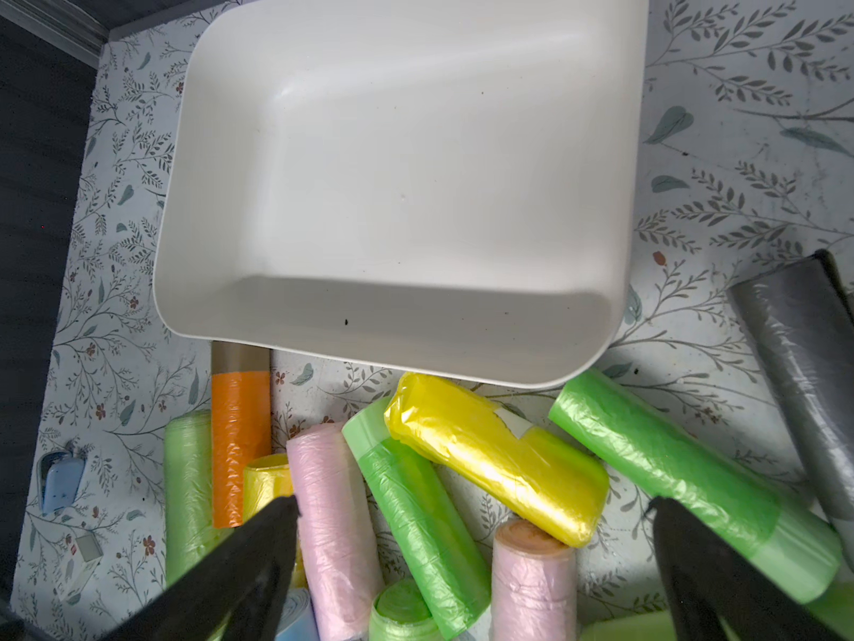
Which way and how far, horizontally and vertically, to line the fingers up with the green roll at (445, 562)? 2.1 cm left; 14.8 cm down
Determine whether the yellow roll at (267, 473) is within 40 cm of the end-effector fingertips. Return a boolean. True
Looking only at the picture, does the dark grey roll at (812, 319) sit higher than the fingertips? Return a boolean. True
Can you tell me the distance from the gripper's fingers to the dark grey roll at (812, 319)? 19.5 cm
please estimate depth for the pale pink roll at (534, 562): 20.8 cm
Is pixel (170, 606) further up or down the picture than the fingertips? Down
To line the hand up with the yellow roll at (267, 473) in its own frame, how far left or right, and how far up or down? 16.3 cm left; 13.7 cm down
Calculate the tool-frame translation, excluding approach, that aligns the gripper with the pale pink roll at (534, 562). 3.2 cm right; 12.5 cm down
